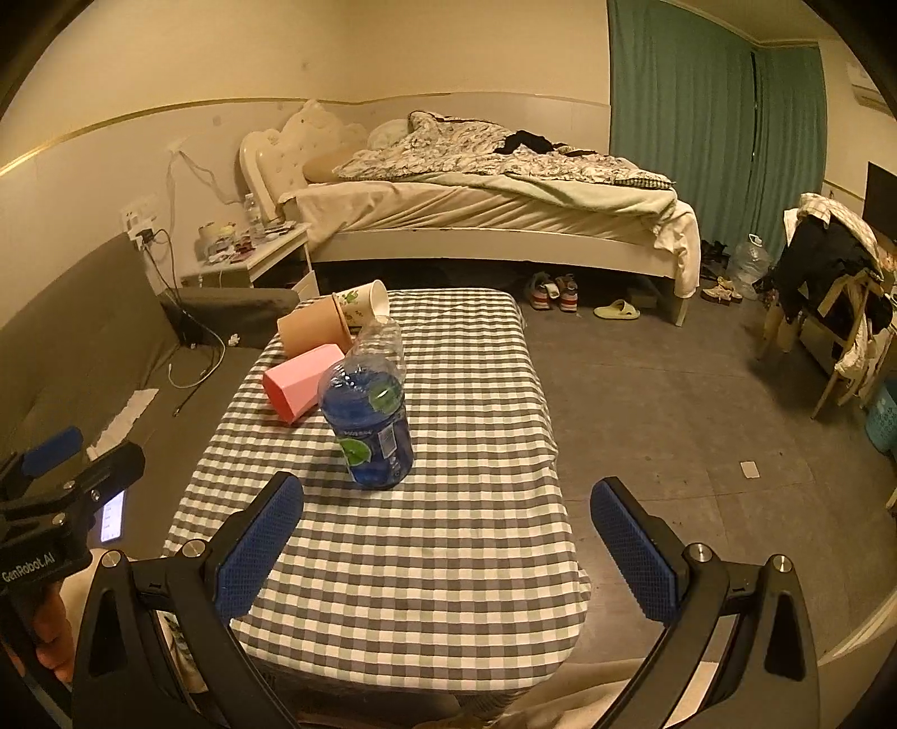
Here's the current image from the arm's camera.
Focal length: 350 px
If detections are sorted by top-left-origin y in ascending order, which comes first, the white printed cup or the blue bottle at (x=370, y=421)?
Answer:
the white printed cup
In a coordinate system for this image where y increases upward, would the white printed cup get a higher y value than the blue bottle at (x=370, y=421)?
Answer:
yes
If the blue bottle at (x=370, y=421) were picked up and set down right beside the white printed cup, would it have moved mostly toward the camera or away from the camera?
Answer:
away from the camera
